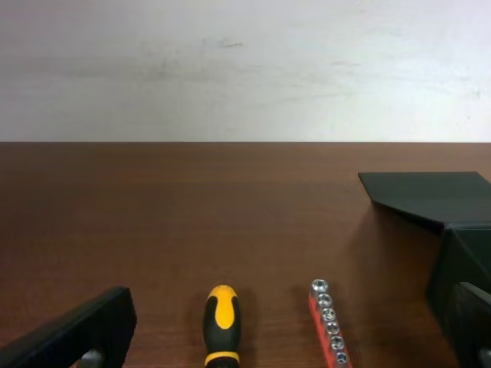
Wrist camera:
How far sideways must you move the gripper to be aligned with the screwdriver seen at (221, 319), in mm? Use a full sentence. The left/right displacement of the screwdriver seen at (221, 319) relative to the tool tip is 56 mm to the left.
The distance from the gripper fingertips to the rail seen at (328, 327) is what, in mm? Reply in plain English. Straight-line range from the fingertips to the rail seen at (328, 327): 189 mm.
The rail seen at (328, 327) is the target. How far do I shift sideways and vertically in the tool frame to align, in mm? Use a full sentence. To center the rail seen at (328, 327) on the tool axis, the gripper moves 28 mm to the right and 146 mm down.
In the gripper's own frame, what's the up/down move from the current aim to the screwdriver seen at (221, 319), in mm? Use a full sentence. Looking through the wrist camera, the vertical separation between the gripper's forward line and the screwdriver seen at (221, 319) is 135 mm down.
